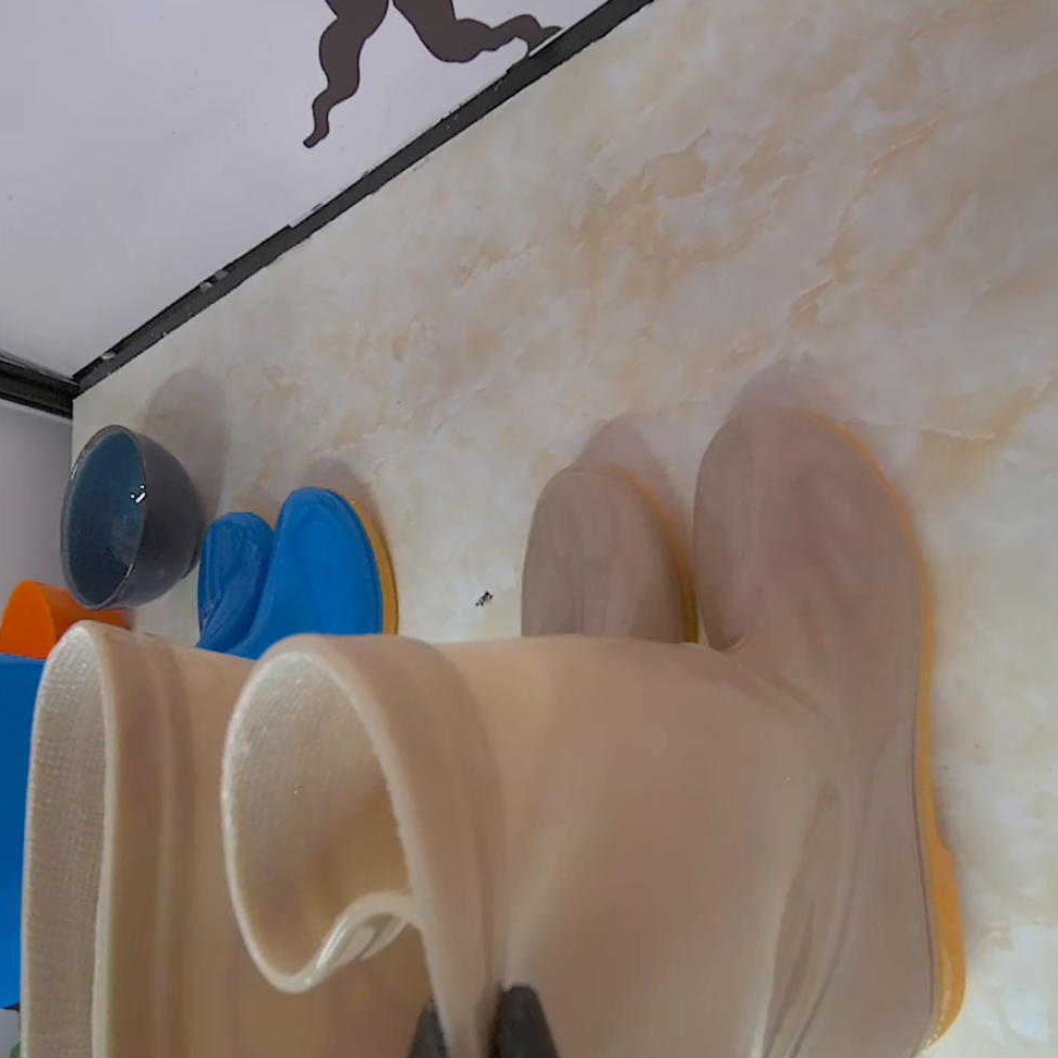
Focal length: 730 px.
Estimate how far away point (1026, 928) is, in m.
0.273
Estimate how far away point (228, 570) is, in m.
0.518
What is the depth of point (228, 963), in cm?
16.5
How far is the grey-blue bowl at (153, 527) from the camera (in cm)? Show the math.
Real size ≈ 13.5 cm
Edge pixels: (132, 430), (132, 605)
Size in the image = 605 − 430 = 175 px
Depth = focal length × real size / size in the image = 730 × 13.5 / 175 = 56.3 cm
